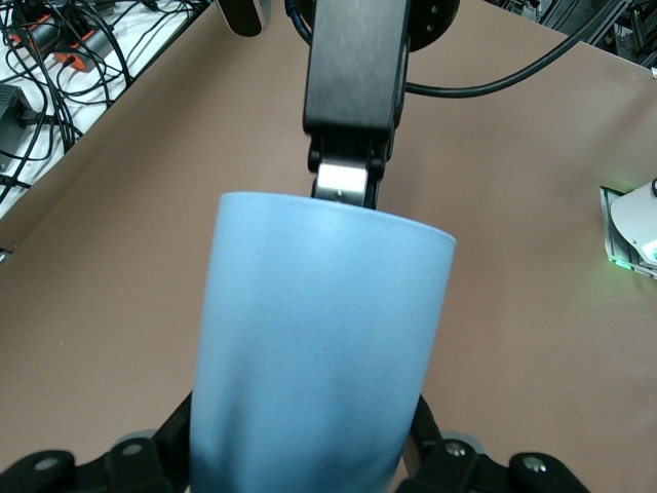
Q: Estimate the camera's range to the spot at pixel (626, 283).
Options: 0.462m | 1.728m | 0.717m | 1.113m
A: 0.717m
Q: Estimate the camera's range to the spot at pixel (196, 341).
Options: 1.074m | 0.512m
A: 0.512m
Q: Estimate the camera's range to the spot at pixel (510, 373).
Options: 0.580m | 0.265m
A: 0.580m
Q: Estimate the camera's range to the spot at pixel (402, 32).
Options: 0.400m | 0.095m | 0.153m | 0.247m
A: 0.153m
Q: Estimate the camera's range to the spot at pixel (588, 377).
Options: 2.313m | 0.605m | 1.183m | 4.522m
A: 0.605m
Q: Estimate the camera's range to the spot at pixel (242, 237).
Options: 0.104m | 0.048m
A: 0.104m
